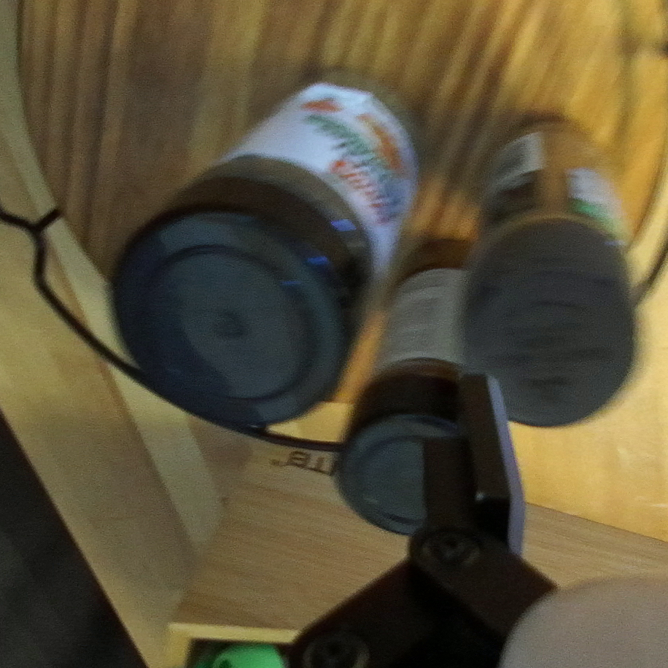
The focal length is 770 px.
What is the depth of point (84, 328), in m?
0.35
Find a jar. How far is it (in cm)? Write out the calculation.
Pixel: (248, 270)
Opposite edges: (171, 202), (367, 289)
Size in the image = √((367 - 171)² + (289 - 202)²) = 214 px
Real size ≈ 4.5 cm
Distance from the camera = focal length · real size / size in the image = 770 · 4.5 / 214 = 16.2 cm
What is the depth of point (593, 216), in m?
0.19
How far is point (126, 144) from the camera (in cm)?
28.2
